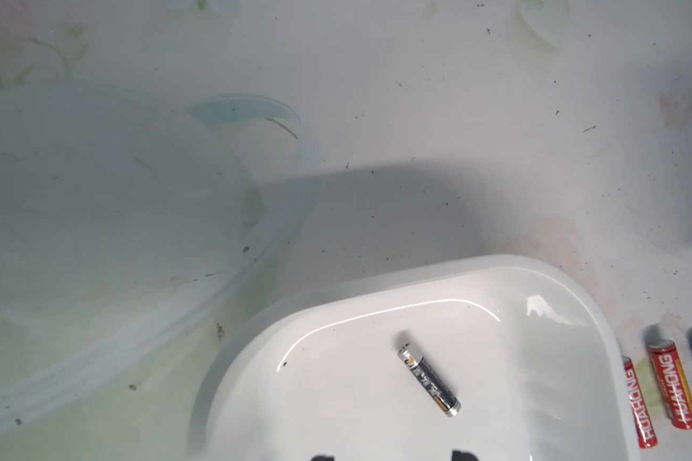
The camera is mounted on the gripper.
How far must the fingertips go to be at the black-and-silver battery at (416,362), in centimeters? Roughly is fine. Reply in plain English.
roughly 10 cm
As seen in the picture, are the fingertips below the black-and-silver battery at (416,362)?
Yes.
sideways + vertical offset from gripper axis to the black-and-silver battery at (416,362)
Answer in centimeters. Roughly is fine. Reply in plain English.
Move the gripper 1 cm to the right and 5 cm down.
